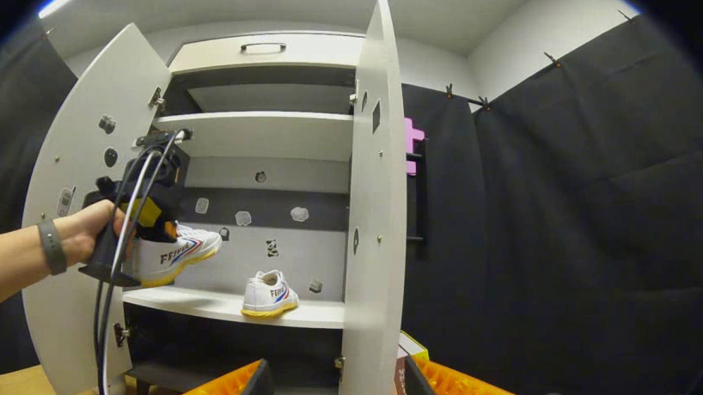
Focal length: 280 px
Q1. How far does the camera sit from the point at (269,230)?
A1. 29.9 inches

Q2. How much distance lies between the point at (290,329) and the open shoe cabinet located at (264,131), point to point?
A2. 23.0 inches

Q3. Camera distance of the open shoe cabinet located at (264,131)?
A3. 24.8 inches

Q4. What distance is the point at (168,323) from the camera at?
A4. 22.1 inches

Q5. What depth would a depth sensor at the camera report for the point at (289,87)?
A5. 26.5 inches

